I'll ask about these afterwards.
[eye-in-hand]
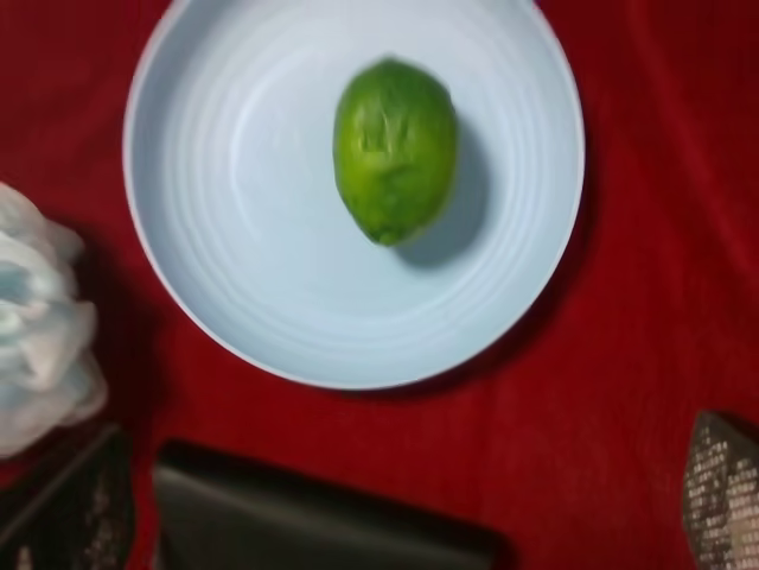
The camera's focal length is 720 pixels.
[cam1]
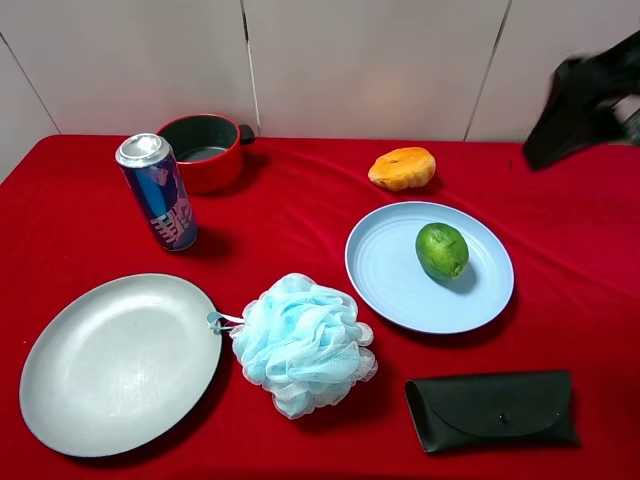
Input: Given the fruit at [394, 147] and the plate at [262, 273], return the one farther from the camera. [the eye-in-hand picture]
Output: The farther one is the plate.
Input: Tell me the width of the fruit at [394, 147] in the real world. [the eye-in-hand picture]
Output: Something like 2.2 inches.
